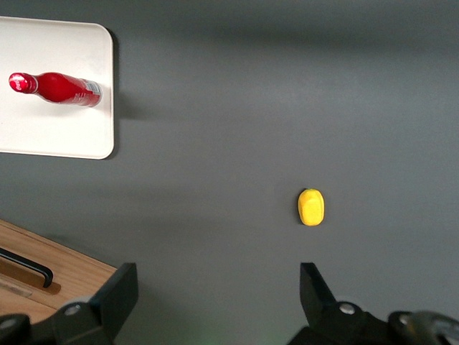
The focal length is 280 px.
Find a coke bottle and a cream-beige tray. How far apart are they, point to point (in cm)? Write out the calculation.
Coke bottle: pixel (56, 88), depth ≈ 43.7 cm
Cream-beige tray: pixel (51, 129), depth ≈ 58.0 cm
Offset in the image plane ≈ 11.2 cm
Depth offset = 58.0 − 43.7 = 14.3 cm
Distance = √(offset in the image plane² + depth offset²) = √(11.2² + 14.3²) = 18.2 cm
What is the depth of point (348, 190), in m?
0.594
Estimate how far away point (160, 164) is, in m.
0.590
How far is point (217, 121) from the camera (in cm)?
57.1
